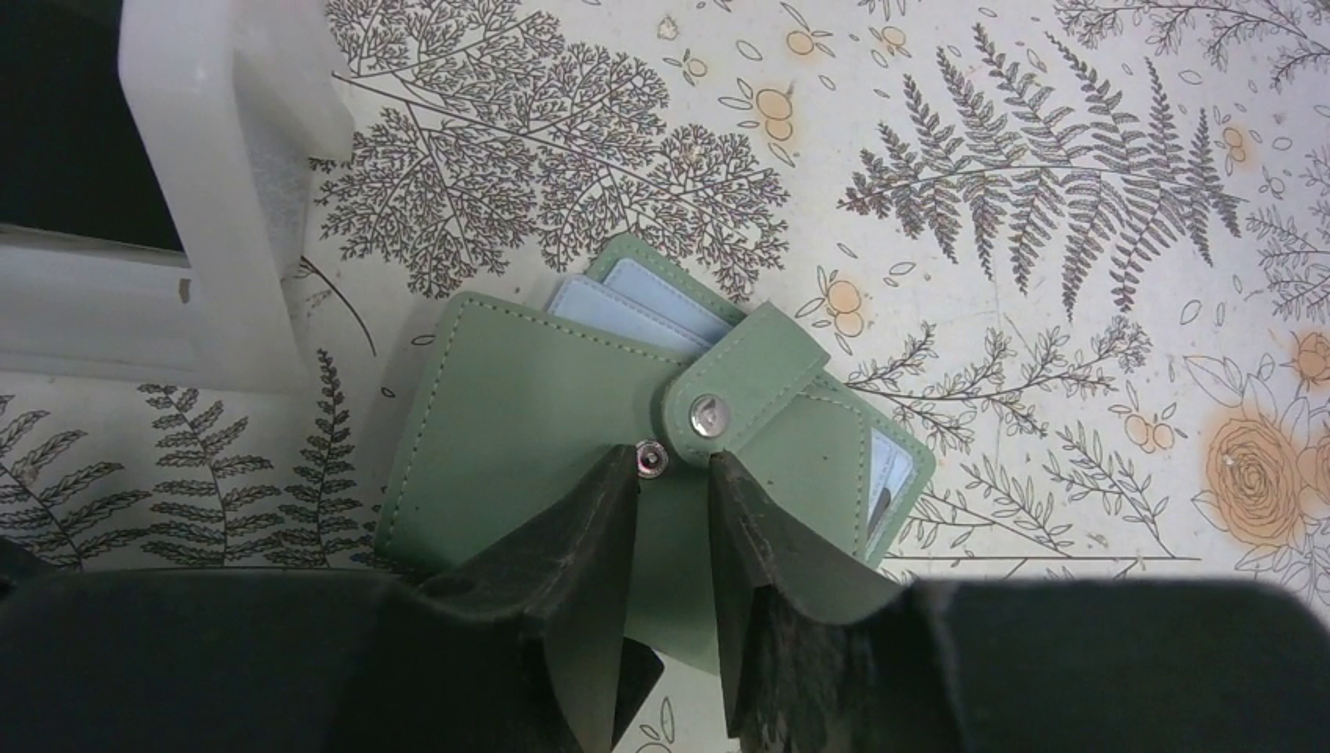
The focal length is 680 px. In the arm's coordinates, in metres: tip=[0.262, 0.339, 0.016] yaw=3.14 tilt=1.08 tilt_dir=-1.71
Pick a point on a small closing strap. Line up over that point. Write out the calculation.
Small closing strap: pixel (769, 360)
Going straight down, the gripper lands at: (667, 467)
Gap right in the picture ~ 0.024 m
Gap up in the picture ~ 0.024 m
Picture right, in the arm's axes = (cos(yaw), sin(yaw)) = (cos(3.14), sin(3.14)) = (-1.000, 0.002)
Picture up, in the arm's axes = (-sin(yaw), cos(yaw)) = (-0.002, -1.000)
Move = gap right * picture right + gap up * picture up = 0.024 * (-1.000, 0.002) + 0.024 * (-0.002, -1.000) = (-0.024, -0.024) m
New position = tip + move = (0.262, 0.339) + (-0.024, -0.024) = (0.238, 0.315) m
Length of the move = sqrt((-0.024)**2 + (-0.024)**2) = 0.034 m
Already lined up (within 0.02 m)? 0.034 >= 0.02, so no
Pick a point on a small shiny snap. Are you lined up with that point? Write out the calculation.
Small shiny snap: pixel (708, 414)
Going straight down, the gripper lands at: (667, 467)
Gap right in the picture ~ 0.008 m
Gap up in the picture ~ 0.011 m
Picture right, in the arm's axes = (cos(yaw), sin(yaw)) = (cos(3.14), sin(3.14)) = (-1.000, 0.002)
Picture up, in the arm's axes = (-sin(yaw), cos(yaw)) = (-0.002, -1.000)
Move = gap right * picture right + gap up * picture up = 0.008 * (-1.000, 0.002) + 0.011 * (-0.002, -1.000) = (-0.008, -0.011) m
New position = tip + move = (0.262, 0.339) + (-0.008, -0.011) = (0.254, 0.328) m
Length of the move = sqrt((-0.008)**2 + (-0.011)**2) = 0.014 m
Lined up (within 0.02 m)? 0.014 < 0.02, so yes
